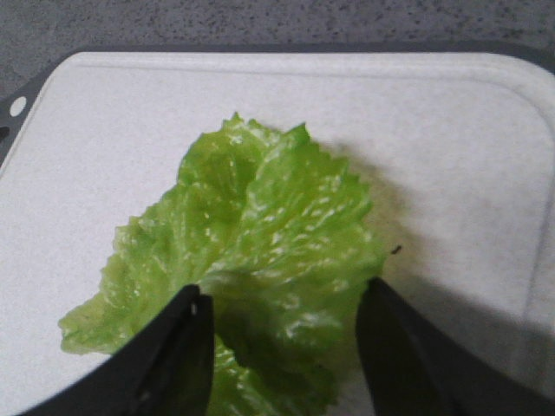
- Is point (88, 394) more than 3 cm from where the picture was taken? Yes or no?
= yes
